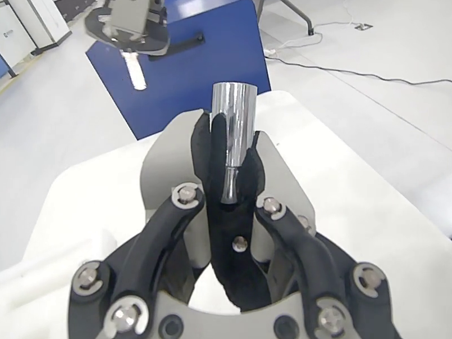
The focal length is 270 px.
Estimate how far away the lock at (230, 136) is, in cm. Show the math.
Actual size ≈ 5.4 cm
Opposite edges: (226, 202), (235, 82)
Size in the image = √((235 - 226)² + (202 - 82)²) = 120 px
Depth = focal length × actual size / size in the image = 270 × 5.4 / 120 = 12.2 cm
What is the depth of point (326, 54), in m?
2.121
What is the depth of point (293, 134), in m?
0.521
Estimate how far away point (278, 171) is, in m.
0.109
